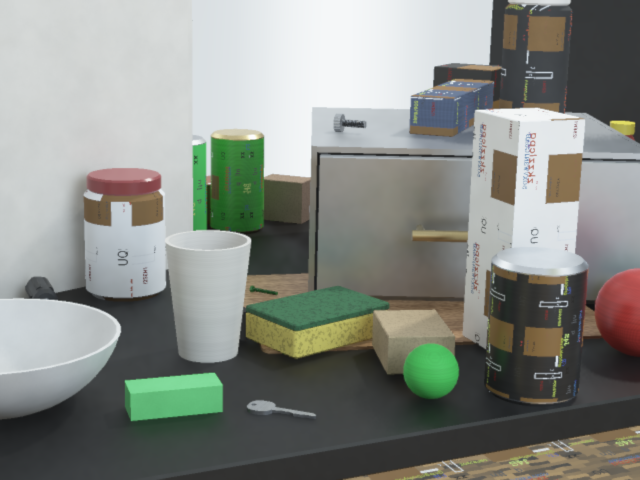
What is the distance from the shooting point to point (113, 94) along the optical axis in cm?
115.7

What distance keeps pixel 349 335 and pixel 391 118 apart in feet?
1.267

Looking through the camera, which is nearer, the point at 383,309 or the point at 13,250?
the point at 383,309

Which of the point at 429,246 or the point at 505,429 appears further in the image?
the point at 429,246

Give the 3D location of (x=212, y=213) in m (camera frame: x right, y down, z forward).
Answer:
(-0.132, -0.033, 1.418)

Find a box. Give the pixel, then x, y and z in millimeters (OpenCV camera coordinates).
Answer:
(449, 107), at (133, -136, 1180)

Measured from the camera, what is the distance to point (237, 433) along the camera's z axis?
0.823 m

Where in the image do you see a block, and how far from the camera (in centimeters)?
(173, 396), 84.6 centimeters

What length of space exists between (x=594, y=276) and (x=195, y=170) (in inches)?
18.90

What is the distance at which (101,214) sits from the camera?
43.48 inches

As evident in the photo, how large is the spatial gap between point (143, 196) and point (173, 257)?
18.0cm

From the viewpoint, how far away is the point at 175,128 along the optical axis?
4.005 ft

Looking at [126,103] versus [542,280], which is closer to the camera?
[542,280]

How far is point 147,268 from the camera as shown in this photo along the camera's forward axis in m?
1.124

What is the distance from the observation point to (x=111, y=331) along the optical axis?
89.4 cm

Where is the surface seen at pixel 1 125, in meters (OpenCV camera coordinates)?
(-0.297, -0.107, 1.076)

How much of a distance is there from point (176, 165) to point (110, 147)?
0.088 m

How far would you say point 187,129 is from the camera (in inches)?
48.51

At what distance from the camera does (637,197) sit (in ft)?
3.638
